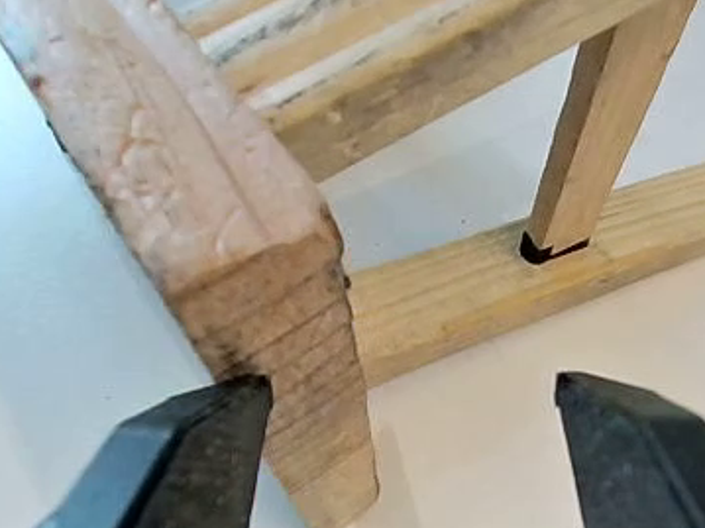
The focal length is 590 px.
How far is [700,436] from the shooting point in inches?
2.54

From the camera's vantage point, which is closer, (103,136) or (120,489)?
(120,489)

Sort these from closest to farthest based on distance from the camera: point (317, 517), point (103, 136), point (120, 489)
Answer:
point (120, 489) < point (103, 136) < point (317, 517)

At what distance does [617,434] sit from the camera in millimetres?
72

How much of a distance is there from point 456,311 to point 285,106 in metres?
0.118

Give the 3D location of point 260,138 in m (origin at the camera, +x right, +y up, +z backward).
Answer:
(-0.012, 0.017, -0.090)

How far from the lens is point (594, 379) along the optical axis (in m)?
0.092

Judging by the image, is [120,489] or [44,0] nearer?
[120,489]

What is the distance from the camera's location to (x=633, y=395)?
8.2 cm

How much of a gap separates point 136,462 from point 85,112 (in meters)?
0.053

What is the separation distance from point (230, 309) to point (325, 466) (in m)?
0.063

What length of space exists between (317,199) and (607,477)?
0.055m

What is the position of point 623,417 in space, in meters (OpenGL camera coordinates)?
(0.035, -0.019, -0.071)

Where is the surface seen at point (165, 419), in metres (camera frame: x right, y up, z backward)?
(-0.023, -0.020, -0.077)

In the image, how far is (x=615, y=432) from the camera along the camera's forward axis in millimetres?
73

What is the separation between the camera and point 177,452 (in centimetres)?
7.1

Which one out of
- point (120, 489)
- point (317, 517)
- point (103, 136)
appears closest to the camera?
point (120, 489)

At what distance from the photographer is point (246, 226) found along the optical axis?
0.081m

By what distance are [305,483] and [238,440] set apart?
5.2 centimetres

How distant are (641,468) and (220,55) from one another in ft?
0.326

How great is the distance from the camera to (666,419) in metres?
0.068

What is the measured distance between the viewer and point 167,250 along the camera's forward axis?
0.260 feet
